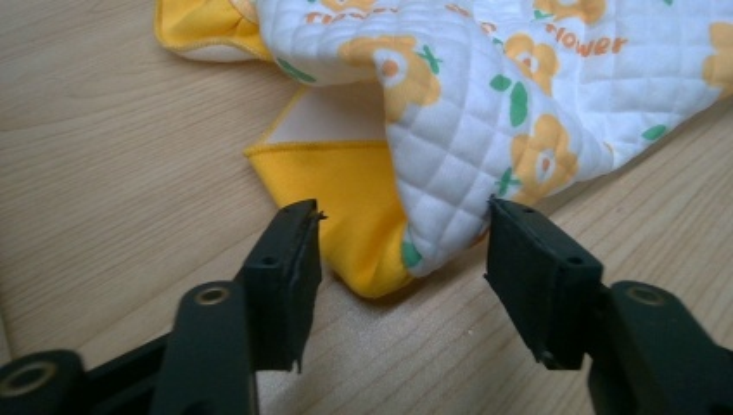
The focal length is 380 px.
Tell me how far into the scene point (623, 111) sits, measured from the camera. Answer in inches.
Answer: approx. 4.9 in
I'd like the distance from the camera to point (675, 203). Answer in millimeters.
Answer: approx. 130 mm
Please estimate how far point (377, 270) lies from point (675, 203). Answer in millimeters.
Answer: approx. 114 mm
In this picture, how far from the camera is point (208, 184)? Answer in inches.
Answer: approx. 5.3 in
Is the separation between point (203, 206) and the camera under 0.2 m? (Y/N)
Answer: Y
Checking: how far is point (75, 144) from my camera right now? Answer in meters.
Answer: approx. 0.143 m
